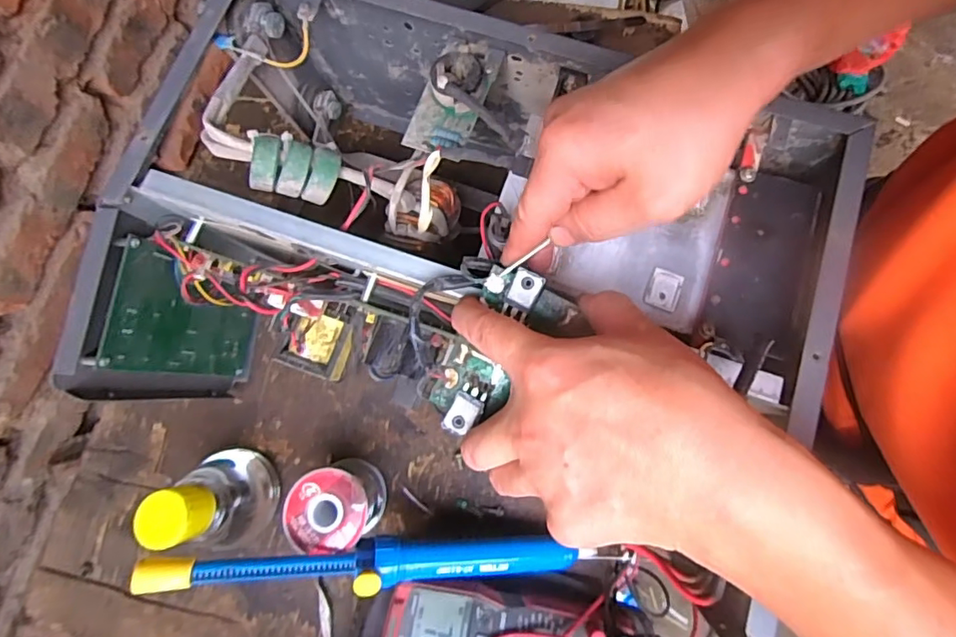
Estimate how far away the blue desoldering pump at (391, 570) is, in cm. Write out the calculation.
Opposite edges: (132, 591), (594, 551)
Actual size: about 34.0 cm
Apparent size = sqrt((594 - 132)^2 + (591 - 551)^2) = 464 px
Focal length: about 540 px
Depth = focal length * actual size / apparent size = 540 * 34.0 / 464 = 39.6 cm
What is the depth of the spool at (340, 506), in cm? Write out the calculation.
Opposite edges: (282, 506), (386, 506)
Actual size: about 8.5 cm
Apparent size = 386 - 282 = 104 px
Depth = focal length * actual size / apparent size = 540 * 8.5 / 104 = 44.1 cm
